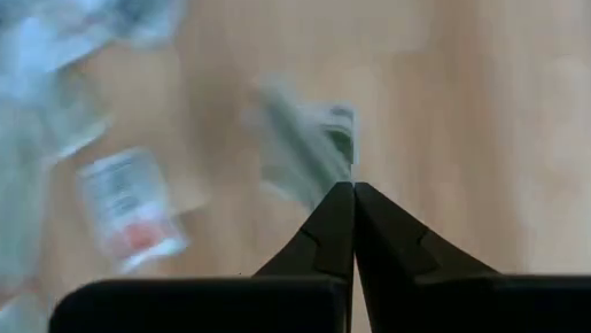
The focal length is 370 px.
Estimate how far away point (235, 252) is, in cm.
19.8
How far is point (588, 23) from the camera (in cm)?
19.6
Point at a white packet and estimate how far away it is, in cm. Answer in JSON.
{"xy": [139, 235], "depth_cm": 19.1}
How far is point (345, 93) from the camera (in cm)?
19.1
